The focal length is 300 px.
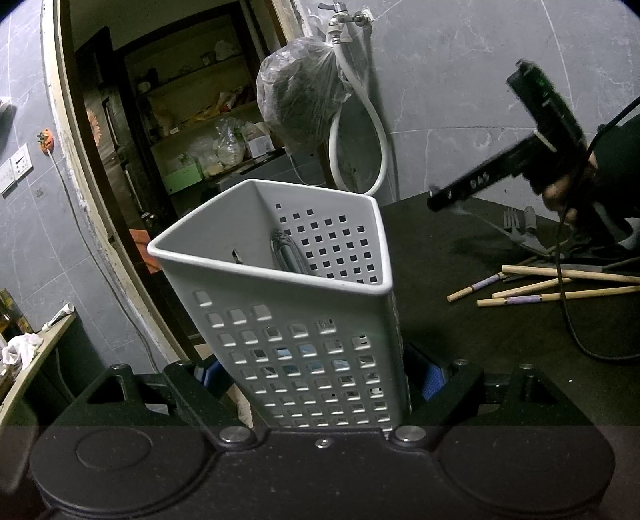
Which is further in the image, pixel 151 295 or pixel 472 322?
pixel 151 295

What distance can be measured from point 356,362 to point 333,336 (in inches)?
0.59

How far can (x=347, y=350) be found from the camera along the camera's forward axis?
0.102 metres

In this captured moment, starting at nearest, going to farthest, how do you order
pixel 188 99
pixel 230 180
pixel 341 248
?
pixel 341 248
pixel 230 180
pixel 188 99

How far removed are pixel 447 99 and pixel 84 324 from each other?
1143mm

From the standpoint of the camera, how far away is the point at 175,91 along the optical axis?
1.518m

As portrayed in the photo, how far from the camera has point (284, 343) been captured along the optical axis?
0.104 m

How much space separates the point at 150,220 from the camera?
4.455 ft

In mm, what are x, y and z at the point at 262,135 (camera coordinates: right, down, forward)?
(-402, -926, 1778)

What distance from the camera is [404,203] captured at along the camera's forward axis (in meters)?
0.618

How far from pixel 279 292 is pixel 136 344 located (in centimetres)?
94.1

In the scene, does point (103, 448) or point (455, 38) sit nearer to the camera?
point (103, 448)

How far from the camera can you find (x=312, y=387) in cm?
11.5

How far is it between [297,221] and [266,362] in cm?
10.8

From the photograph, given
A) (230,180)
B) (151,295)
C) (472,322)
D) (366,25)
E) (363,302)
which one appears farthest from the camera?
(230,180)

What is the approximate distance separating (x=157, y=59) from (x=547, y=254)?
2.304 metres

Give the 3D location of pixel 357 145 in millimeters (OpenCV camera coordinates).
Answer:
(95, -373, 792)

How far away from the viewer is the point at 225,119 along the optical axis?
1.699 m

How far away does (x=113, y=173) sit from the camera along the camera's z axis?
1.228 metres

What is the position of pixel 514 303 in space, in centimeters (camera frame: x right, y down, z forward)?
(18.9, 2.7, 25.2)

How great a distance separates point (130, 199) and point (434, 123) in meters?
1.470

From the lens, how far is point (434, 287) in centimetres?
32.2

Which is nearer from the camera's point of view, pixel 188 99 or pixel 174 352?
pixel 174 352
